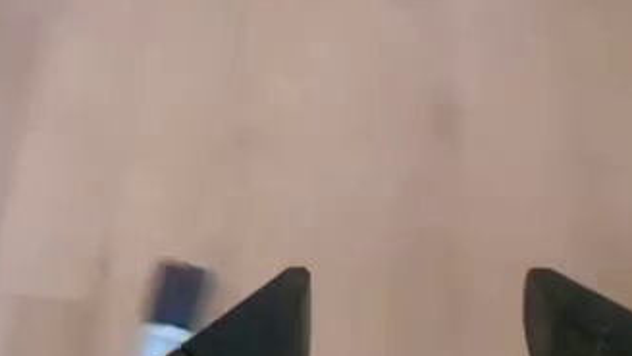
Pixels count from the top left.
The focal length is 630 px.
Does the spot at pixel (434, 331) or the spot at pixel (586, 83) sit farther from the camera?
The farther one is the spot at pixel (586, 83).
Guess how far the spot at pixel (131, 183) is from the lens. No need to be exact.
Around 27 cm.
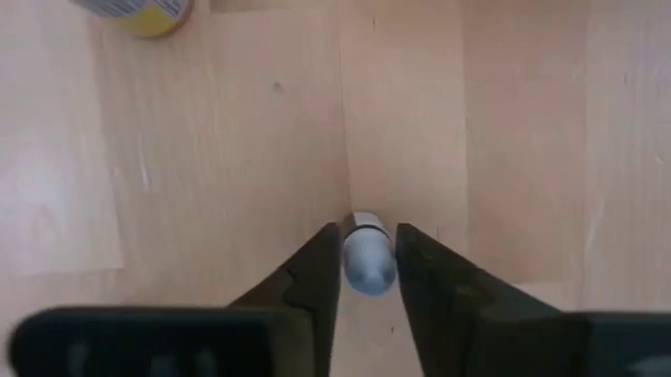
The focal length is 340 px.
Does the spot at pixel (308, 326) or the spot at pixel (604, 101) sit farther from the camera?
The farther one is the spot at pixel (604, 101).
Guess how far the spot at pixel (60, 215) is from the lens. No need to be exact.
Around 13 cm.
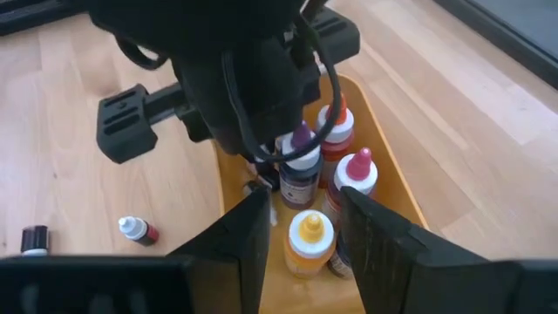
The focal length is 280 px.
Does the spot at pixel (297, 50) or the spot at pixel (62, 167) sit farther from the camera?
The farther one is the spot at pixel (62, 167).
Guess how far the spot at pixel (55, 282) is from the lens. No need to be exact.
Around 3 cm.
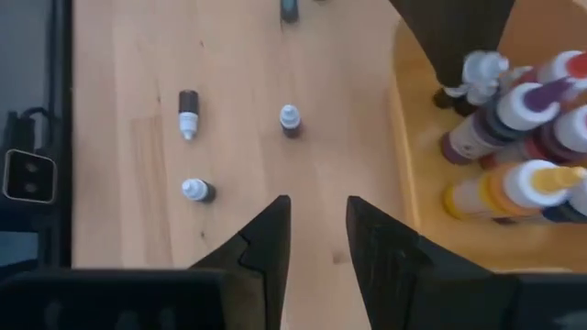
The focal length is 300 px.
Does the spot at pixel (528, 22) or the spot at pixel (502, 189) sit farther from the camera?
The farther one is the spot at pixel (528, 22).
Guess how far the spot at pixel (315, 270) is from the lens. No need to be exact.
Around 26 cm.
